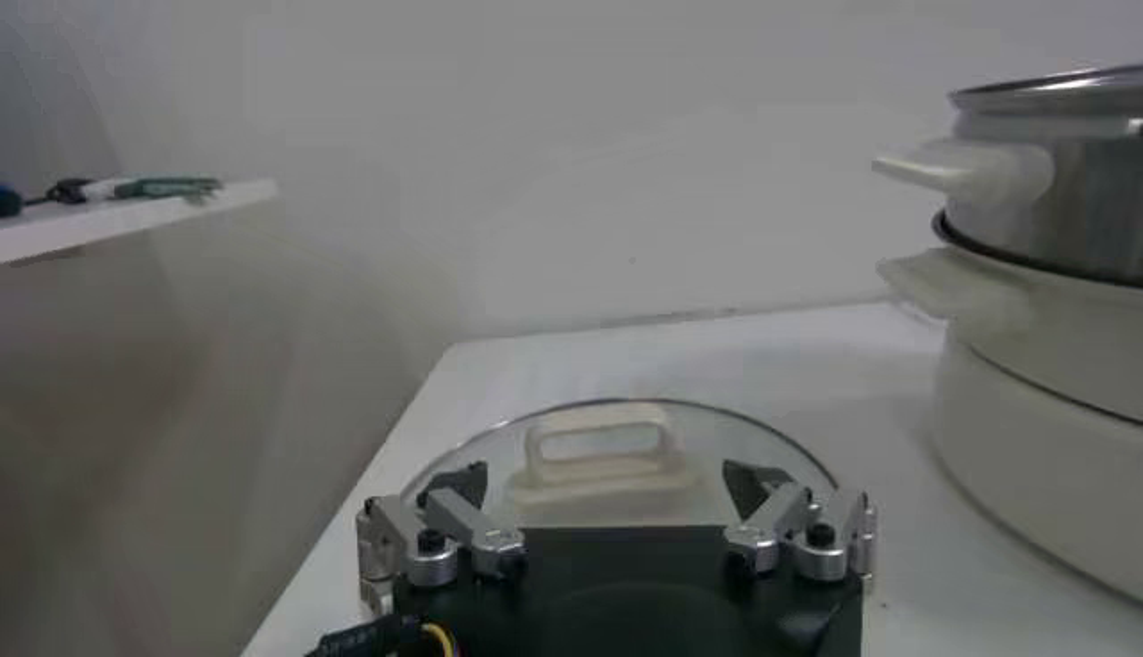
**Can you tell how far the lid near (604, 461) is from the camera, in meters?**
I'd estimate 0.339 m.

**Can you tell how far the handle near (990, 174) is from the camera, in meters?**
I'd estimate 0.247 m.

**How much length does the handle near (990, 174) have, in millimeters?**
Approximately 82 mm.

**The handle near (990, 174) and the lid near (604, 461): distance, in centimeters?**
Straight line: 23.2 cm.

